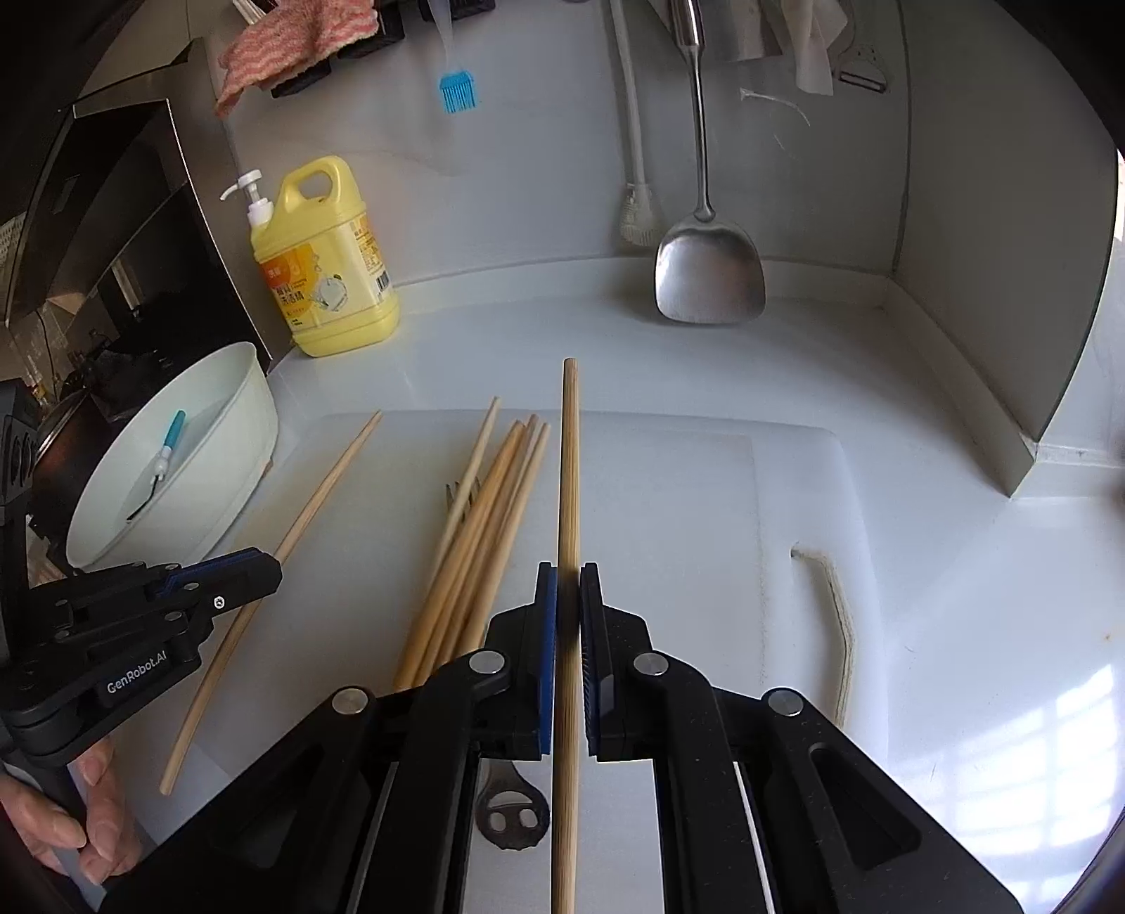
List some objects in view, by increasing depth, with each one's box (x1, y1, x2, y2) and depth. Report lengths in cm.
1. white cutting board: [197, 411, 887, 912]; 20.2 cm
2. metal spatula: [655, 0, 766, 324]; 30.9 cm
3. yellow dish soap bottle: [222, 155, 400, 356]; 33.9 cm
4. white cleaning brush: [609, 0, 665, 247]; 34.6 cm

